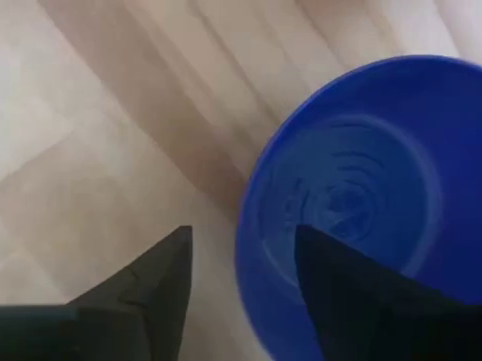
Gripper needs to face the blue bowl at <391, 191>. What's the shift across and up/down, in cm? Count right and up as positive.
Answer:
[+6.9, +0.0]
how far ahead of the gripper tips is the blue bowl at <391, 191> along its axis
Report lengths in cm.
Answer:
4.2
